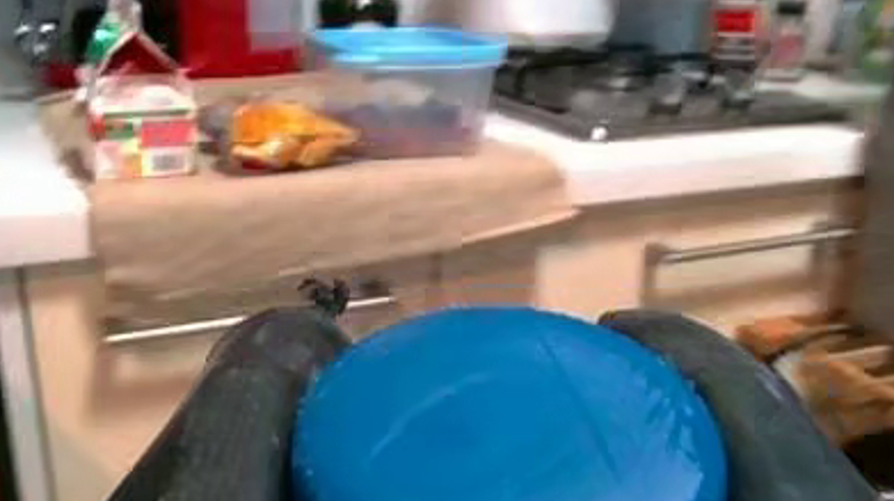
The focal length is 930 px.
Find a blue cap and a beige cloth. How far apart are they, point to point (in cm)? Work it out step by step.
Blue cap: at (508, 470), depth ≈ 6.5 cm
Beige cloth: at (209, 229), depth ≈ 58.0 cm
Gap in the image plane ≈ 13.0 cm
Depth gap = 58.0 − 6.5 = 51.5 cm
Distance = √(gap in the image plane² + depth gap²) = √(13.0² + 51.5²) = 53.1 cm
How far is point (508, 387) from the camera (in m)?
0.073
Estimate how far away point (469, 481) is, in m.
0.064
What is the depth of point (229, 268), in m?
0.591
